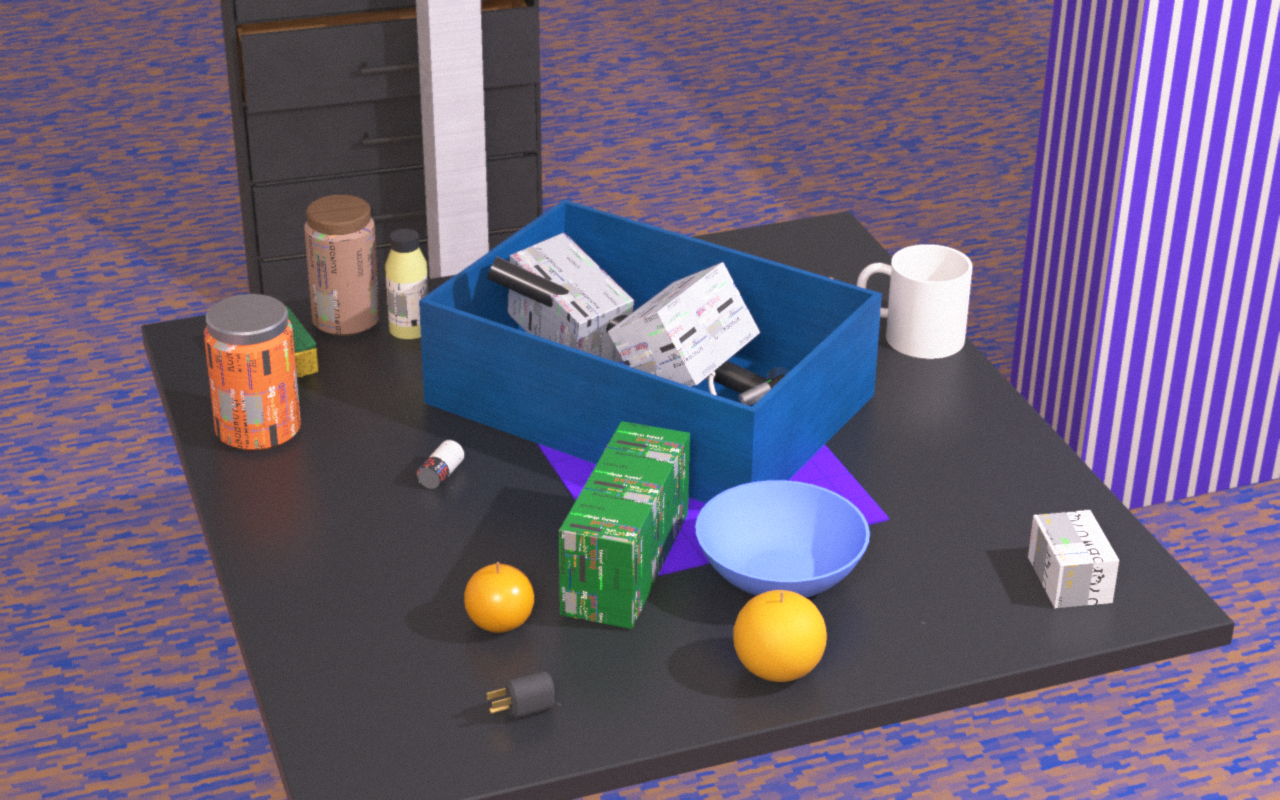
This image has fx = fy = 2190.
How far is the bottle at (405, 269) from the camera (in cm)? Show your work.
Physical size ≈ 12.0 cm
Opposite edges: (403, 229), (410, 338)
Size in pixels = √((410 − 403)² + (338 − 229)²) = 109 px
Depth = focal length × physical size / size in pixels = 2190 × 12.0 / 109 = 241.1 cm
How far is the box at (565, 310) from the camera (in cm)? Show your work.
Physical size ≈ 9.6 cm
Opposite edges: (555, 341), (584, 253)
Size in pixels = √((584 − 555)² + (341 − 253)²) = 93 px
Depth = focal length × physical size / size in pixels = 2190 × 9.6 / 93 = 226.1 cm
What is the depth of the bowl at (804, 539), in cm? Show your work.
Physical size ≈ 15.4 cm
Opposite edges: (697, 535), (868, 542)
Size in pixels = √((868 − 697)² + (542 − 535)²) = 171 px
Depth = focal length × physical size / size in pixels = 2190 × 15.4 / 171 = 197.2 cm
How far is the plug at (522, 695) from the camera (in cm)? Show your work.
Physical size ≈ 5.2 cm
Opposite edges: (492, 704), (553, 688)
Size in pixels = √((553 − 492)² + (704 − 688)²) = 63 px
Depth = focal length × physical size / size in pixels = 2190 × 5.2 / 63 = 180.8 cm
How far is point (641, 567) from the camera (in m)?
1.92
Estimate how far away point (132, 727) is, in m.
2.99
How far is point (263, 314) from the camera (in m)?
2.12
